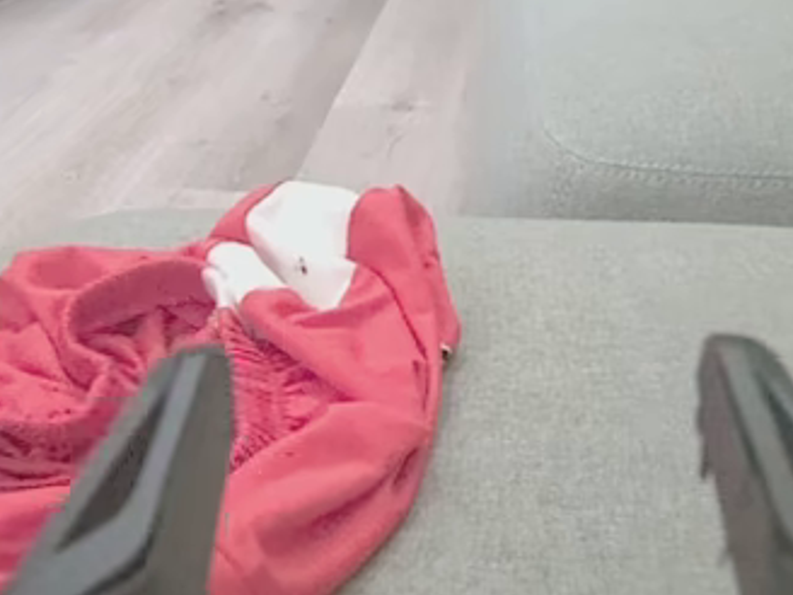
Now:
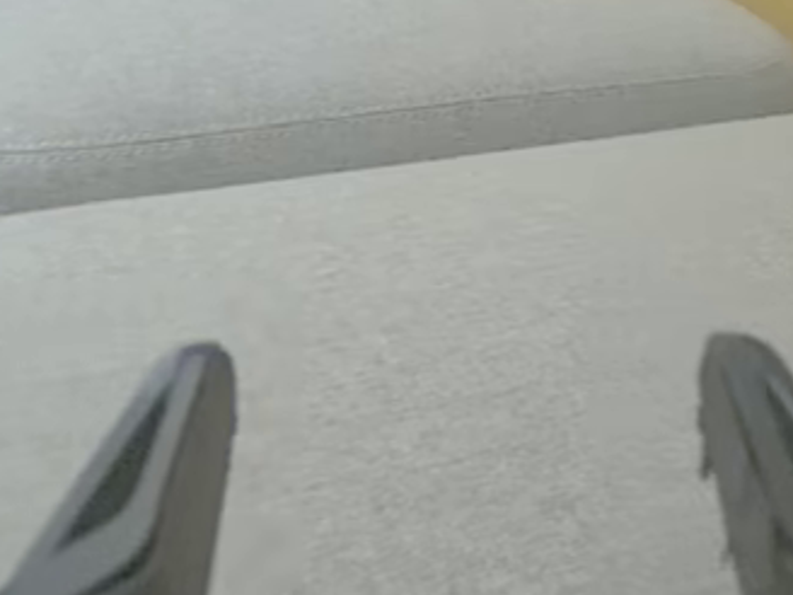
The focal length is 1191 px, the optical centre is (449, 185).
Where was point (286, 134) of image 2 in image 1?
out of view
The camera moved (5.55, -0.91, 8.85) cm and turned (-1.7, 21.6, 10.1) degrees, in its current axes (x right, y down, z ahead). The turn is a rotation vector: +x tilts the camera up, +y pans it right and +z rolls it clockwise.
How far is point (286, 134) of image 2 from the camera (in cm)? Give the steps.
Match in image 1: out of view, so can't triangulate
Depth by eye ~ 60.7 cm
